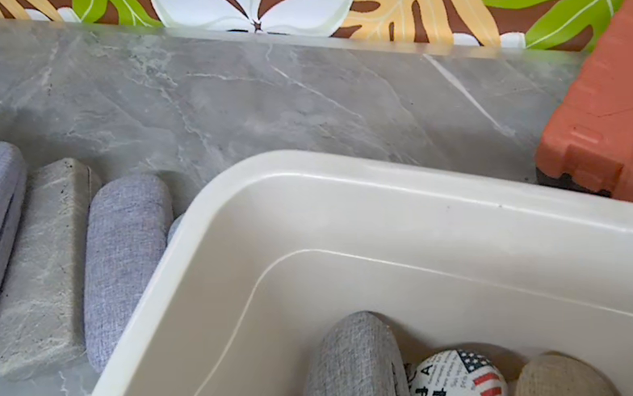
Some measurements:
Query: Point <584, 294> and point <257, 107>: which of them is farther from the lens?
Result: point <257, 107>
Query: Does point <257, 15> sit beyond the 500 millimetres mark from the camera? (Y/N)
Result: Y
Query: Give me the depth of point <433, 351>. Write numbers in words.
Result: three hundred six millimetres
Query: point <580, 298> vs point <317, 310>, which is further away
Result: point <317, 310>
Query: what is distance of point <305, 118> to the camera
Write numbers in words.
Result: four hundred ninety-nine millimetres
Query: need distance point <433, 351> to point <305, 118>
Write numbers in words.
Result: two hundred fifty-five millimetres
